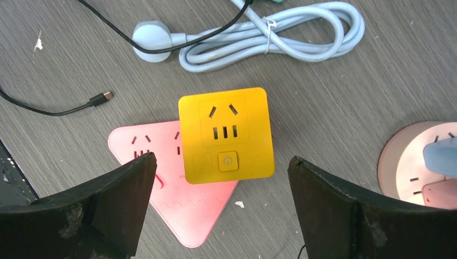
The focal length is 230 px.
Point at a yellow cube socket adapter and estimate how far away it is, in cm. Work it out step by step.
Pixel: (226, 130)
Edge pixels: (220, 92), (231, 180)
Size in pixels = √((231 − 220)² + (180 − 92)²) = 89 px
Physical size ≈ 5.8 cm
Distance from the camera = focal length × physical size ÷ size in pixels = 230 × 5.8 ÷ 89 = 15.0 cm
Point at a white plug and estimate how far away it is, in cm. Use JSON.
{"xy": [153, 36], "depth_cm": 20.9}
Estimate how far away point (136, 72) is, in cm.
24.8
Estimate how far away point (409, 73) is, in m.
0.233
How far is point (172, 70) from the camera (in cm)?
24.6
